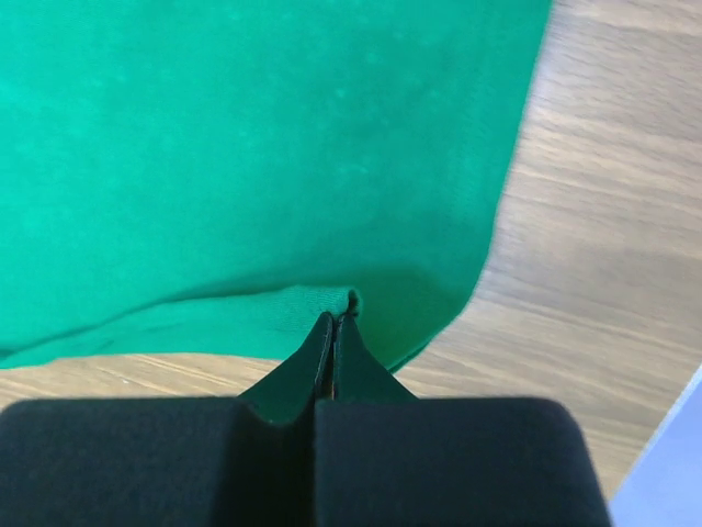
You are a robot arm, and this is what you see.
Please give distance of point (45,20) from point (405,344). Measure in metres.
The direct distance between point (45,20) and point (405,344) works out to 0.209 m.

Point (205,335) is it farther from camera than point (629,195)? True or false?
True

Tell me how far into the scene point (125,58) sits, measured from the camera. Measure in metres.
Point (125,58) is at a depth of 0.178 m.

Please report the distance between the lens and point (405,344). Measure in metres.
The distance from the camera to point (405,344) is 0.207 m.

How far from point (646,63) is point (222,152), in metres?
The actual distance between point (222,152) and point (646,63) is close to 0.167 m.

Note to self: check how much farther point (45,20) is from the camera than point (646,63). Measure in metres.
From the viewpoint, point (45,20) is farther than point (646,63) by approximately 0.025 m.

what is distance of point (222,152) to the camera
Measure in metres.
Point (222,152) lies at roughly 0.187 m from the camera.

